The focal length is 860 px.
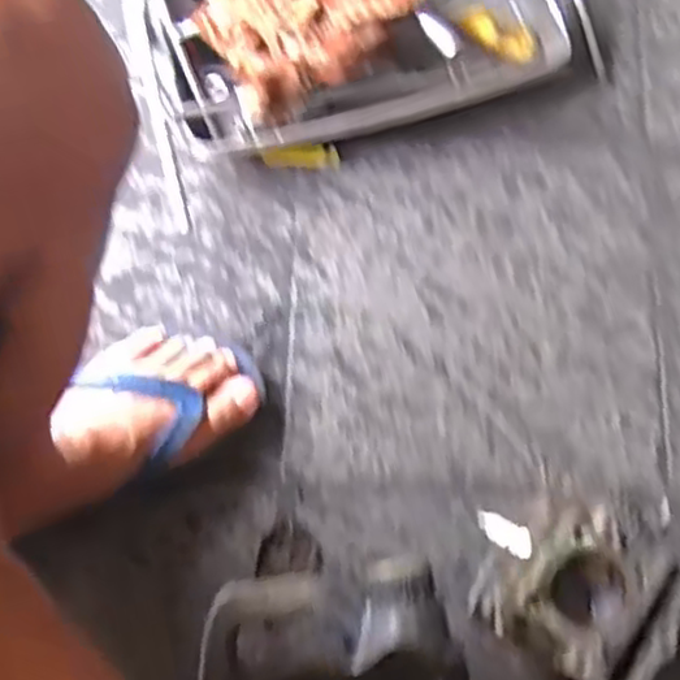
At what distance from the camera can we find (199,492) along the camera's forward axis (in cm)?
66.6

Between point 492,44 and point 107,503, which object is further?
point 492,44

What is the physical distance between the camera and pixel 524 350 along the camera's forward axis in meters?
0.698

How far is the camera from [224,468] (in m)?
0.672

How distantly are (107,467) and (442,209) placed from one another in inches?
13.55

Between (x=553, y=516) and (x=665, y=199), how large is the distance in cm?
31.1

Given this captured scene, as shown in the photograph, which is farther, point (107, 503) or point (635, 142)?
point (635, 142)

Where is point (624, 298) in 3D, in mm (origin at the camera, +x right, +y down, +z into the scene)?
(230, -35, 722)

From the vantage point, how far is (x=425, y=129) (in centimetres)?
73.9

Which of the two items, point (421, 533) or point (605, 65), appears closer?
point (421, 533)

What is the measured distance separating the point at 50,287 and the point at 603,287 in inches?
19.91

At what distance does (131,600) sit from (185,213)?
0.307m

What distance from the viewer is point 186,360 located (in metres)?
0.650

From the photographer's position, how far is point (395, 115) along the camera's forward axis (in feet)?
2.290

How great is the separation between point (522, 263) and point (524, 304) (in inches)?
1.39

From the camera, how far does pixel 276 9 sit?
69.0 cm

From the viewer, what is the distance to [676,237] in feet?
2.415

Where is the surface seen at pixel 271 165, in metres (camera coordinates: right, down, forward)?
(-0.058, -0.147, 0.718)

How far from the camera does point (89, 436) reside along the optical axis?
23.27 inches

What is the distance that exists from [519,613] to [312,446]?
0.189 m

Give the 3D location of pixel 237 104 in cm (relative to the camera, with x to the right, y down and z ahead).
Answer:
(-8.7, -19.9, 71.4)
